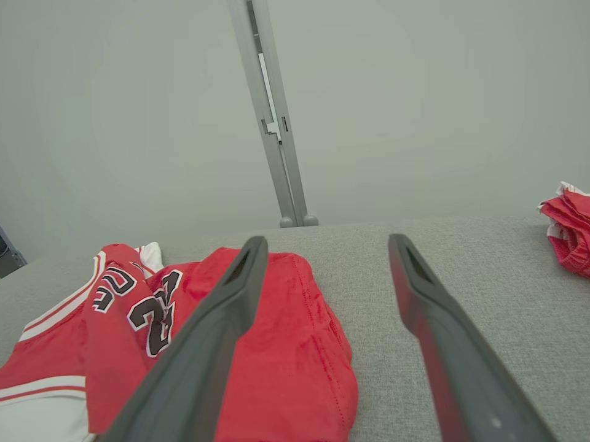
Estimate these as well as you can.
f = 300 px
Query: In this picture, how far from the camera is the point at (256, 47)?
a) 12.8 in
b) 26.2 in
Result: b
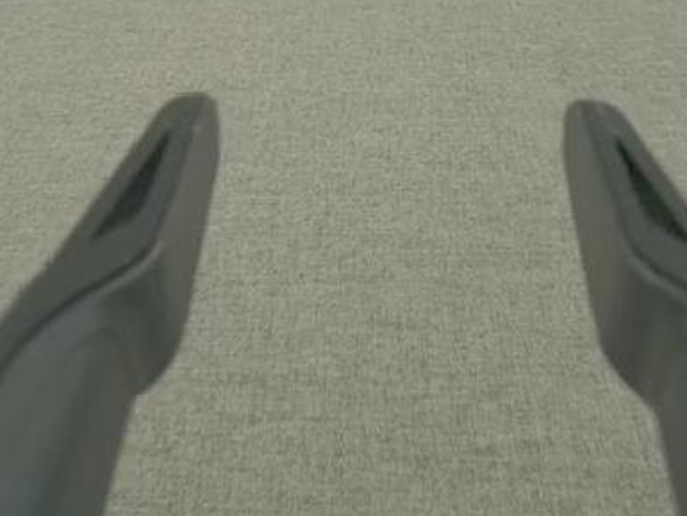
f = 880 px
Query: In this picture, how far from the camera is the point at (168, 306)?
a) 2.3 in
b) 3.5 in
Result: b
